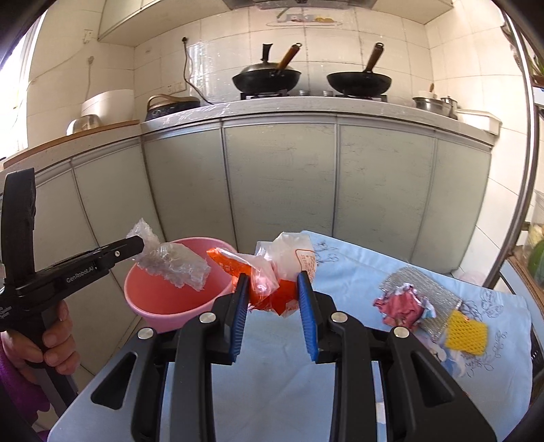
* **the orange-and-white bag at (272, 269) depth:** 0.118m.
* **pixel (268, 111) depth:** 0.607m.
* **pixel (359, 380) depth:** 0.043m.
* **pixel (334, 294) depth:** 0.287m.
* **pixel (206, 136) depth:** 0.682m.
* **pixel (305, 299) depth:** 0.092m.
